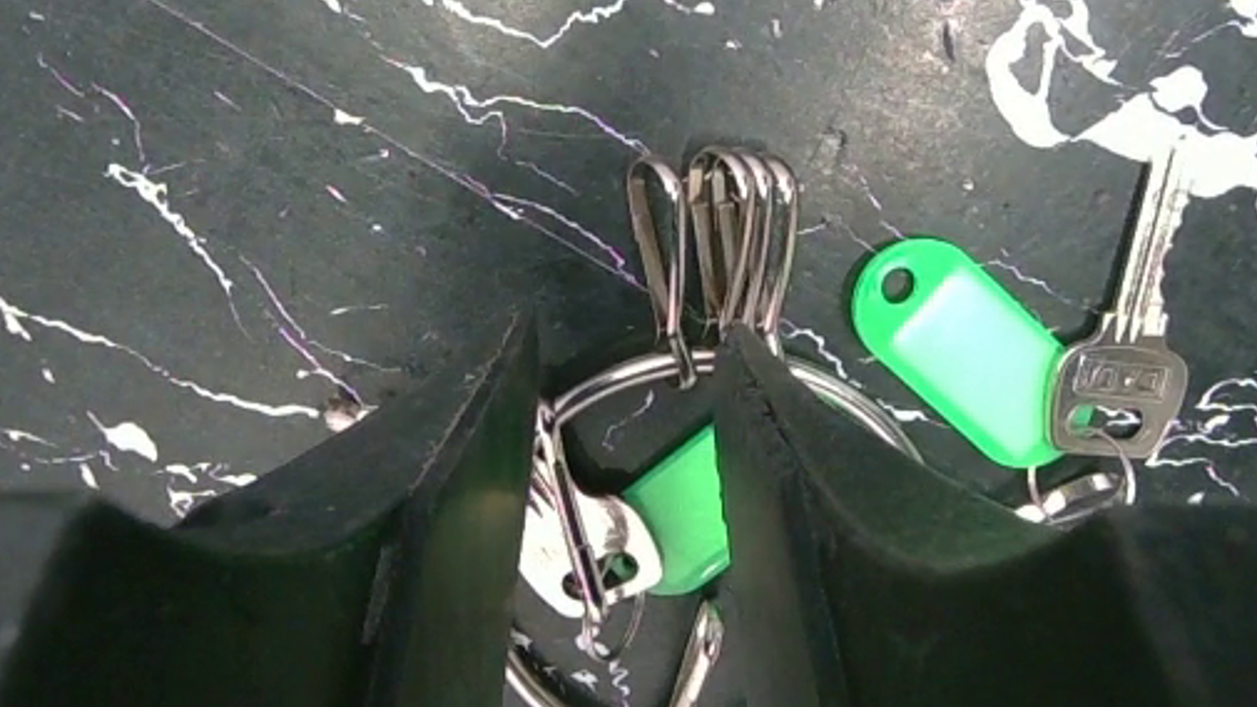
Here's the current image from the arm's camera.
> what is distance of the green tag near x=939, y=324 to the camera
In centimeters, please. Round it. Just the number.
16
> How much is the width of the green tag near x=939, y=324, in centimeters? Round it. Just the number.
2
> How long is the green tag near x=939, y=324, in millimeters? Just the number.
41
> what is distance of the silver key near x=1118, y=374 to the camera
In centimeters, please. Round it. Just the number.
16
